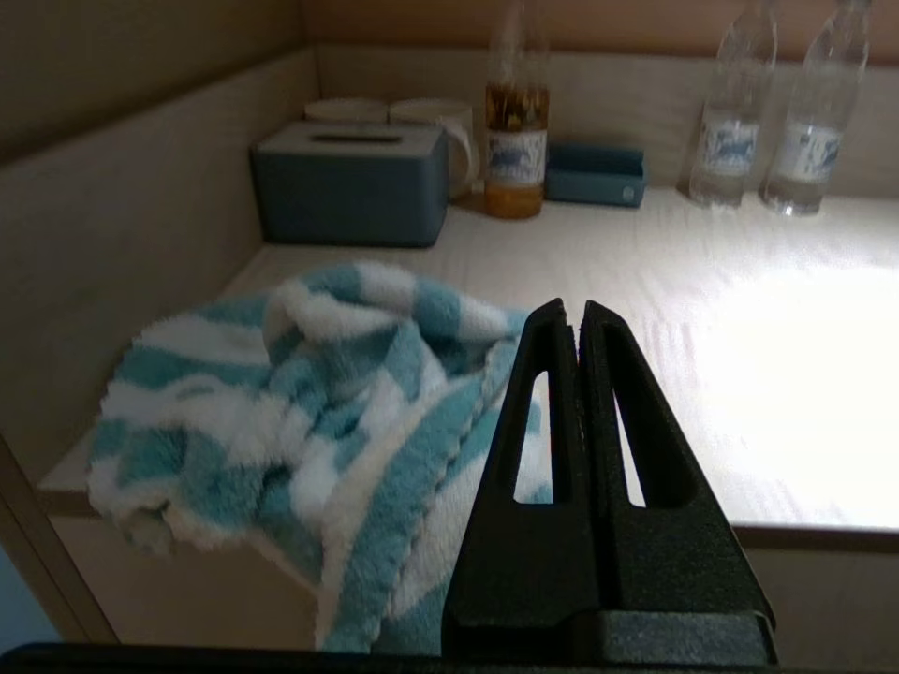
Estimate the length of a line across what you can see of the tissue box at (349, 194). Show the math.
Actual size ~ 12.1 cm
Edges: (348, 245), (351, 125)
Apparent size = sqrt((351 - 348)**2 + (245 - 125)**2) = 120 px
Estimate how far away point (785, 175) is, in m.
0.689
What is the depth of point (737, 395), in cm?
40.9
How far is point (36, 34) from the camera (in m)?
0.320
